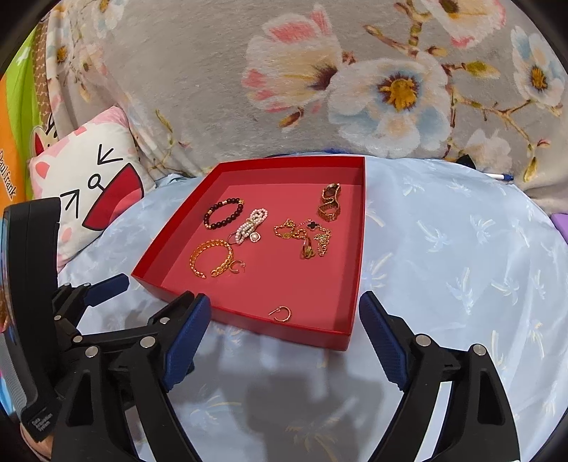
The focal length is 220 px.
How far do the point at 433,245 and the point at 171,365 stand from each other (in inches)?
10.50

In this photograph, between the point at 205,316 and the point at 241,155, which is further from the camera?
the point at 241,155

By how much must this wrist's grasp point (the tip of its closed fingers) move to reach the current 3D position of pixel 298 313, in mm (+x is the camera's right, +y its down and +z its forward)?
(12, 34, 71)

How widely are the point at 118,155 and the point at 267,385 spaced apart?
57.2 cm

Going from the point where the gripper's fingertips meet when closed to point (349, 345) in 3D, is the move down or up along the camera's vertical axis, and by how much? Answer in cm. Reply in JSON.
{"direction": "down", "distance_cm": 5.5}

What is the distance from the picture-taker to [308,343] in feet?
0.555

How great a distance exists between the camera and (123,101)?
0.384 metres

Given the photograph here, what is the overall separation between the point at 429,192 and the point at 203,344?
34.6cm

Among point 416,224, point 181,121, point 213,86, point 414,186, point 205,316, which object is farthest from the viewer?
point 181,121

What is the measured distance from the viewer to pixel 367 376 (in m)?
0.144

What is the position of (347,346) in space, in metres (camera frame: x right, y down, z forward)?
(0.049, 0.085, 0.155)

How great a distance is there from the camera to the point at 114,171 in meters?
0.389

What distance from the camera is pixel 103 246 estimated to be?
1.182 ft

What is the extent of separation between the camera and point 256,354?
176 mm

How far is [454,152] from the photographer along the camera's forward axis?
0.306 meters

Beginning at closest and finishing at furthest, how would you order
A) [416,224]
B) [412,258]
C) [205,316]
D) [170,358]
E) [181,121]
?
1. [170,358]
2. [205,316]
3. [412,258]
4. [416,224]
5. [181,121]

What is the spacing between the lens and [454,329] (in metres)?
0.148

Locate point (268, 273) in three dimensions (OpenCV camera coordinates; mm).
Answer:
(-18, 38, 240)

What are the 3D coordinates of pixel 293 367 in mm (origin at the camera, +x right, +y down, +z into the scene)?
(7, 108, 162)

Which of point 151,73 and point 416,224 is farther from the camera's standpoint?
point 151,73

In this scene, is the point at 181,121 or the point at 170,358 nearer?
the point at 170,358

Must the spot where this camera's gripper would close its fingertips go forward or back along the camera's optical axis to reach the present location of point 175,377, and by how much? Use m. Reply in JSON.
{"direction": "back", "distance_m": 0.066}

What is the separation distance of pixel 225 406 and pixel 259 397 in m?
0.031

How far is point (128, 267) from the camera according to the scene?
0.297m

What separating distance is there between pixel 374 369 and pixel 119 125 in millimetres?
724

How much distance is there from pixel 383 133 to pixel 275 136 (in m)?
0.204

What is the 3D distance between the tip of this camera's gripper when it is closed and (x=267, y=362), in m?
0.083
